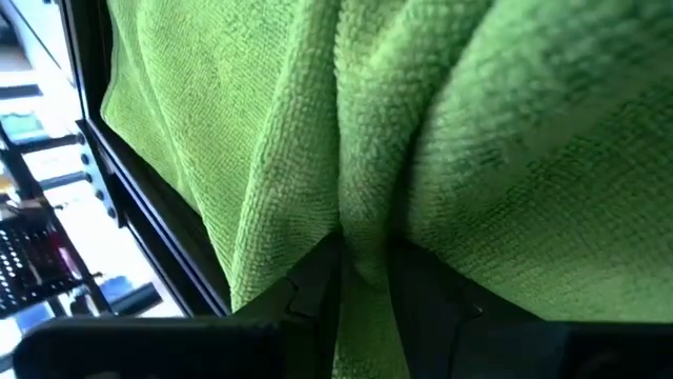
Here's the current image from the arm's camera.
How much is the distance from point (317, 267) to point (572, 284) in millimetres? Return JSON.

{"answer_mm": 62}

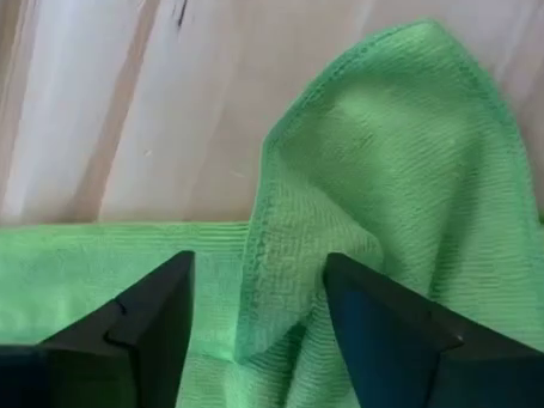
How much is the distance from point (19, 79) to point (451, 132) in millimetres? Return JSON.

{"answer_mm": 191}

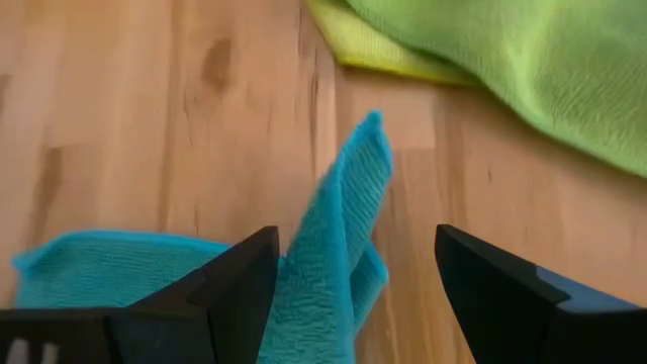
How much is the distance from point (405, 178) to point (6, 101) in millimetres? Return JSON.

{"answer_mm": 258}

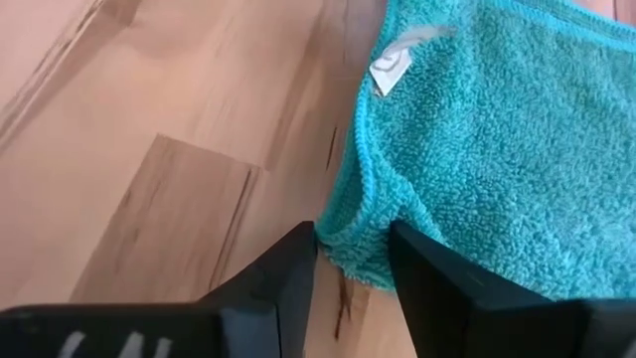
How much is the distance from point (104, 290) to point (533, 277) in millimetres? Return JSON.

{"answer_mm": 130}

